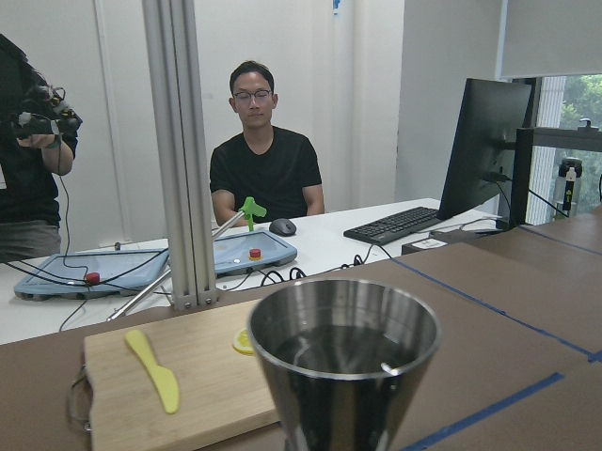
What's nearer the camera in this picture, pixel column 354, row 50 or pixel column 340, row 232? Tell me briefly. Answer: Pixel column 340, row 232 is in front.
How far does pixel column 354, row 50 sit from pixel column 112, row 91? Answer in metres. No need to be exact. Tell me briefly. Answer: Close to 1.3 m.
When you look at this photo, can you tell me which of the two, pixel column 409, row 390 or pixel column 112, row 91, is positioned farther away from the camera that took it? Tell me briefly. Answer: Pixel column 112, row 91 sits farther back.
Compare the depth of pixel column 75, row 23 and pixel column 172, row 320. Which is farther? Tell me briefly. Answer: That would be pixel column 75, row 23.
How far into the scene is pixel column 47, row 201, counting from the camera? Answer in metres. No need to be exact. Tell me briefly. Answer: 1.4 m, roughly.
